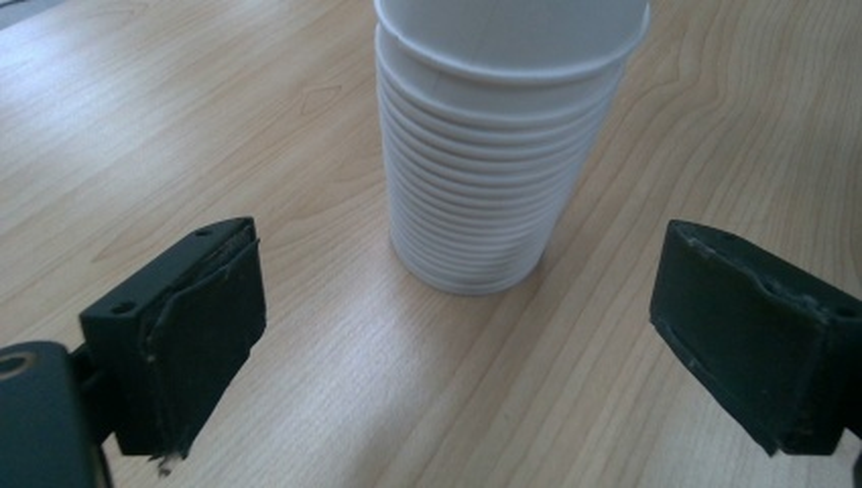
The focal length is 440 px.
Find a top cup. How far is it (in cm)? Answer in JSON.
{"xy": [515, 41], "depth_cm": 9.4}
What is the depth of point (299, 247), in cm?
20.3
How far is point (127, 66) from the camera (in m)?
0.269
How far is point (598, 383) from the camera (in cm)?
17.2
